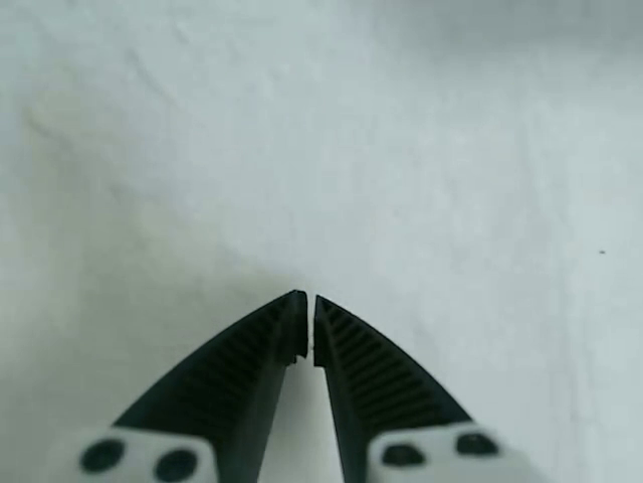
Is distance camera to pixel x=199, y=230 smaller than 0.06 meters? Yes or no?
no
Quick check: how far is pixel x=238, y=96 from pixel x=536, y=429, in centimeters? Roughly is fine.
13 centimeters
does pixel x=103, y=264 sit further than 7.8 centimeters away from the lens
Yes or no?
yes
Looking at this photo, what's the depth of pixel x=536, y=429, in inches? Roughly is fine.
5 inches
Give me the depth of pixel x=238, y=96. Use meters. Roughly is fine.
0.14 meters
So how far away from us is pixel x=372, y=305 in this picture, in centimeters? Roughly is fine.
13 centimeters
